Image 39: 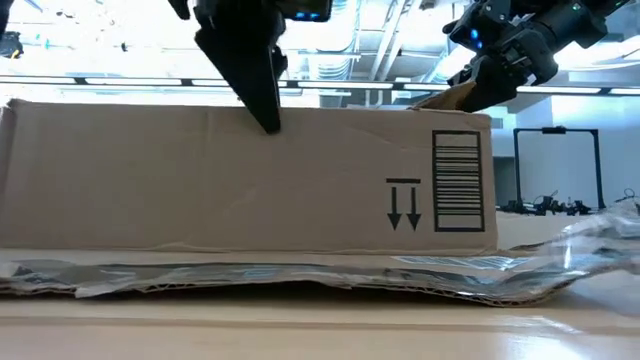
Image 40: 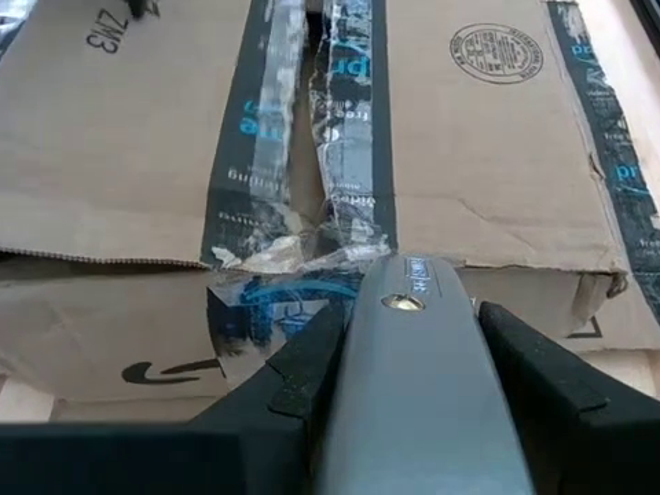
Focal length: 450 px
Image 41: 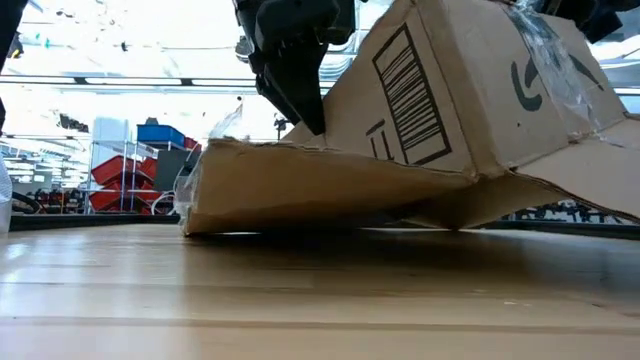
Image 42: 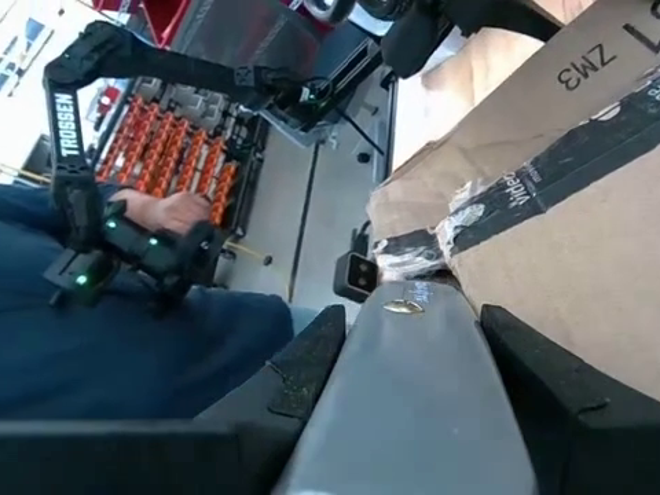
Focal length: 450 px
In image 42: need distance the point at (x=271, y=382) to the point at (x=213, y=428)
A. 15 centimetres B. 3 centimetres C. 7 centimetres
B. 3 centimetres

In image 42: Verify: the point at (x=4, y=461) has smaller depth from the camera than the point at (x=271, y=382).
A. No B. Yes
B. Yes

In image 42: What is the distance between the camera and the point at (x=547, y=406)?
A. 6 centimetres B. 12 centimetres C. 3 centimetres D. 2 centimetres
A. 6 centimetres

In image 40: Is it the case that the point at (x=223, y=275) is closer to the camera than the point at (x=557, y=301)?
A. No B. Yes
B. Yes

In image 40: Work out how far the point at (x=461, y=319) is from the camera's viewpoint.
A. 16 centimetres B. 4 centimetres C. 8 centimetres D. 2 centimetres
C. 8 centimetres

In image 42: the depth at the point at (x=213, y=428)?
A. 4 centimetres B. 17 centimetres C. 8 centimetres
A. 4 centimetres

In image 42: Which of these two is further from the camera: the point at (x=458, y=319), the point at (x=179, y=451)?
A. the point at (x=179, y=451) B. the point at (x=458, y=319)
B. the point at (x=458, y=319)

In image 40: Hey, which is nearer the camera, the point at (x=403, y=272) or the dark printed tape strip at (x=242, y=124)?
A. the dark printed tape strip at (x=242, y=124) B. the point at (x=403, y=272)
B. the point at (x=403, y=272)

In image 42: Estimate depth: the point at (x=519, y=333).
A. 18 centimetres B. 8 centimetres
B. 8 centimetres

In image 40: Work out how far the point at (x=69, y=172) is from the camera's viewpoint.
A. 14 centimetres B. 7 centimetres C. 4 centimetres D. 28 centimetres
A. 14 centimetres

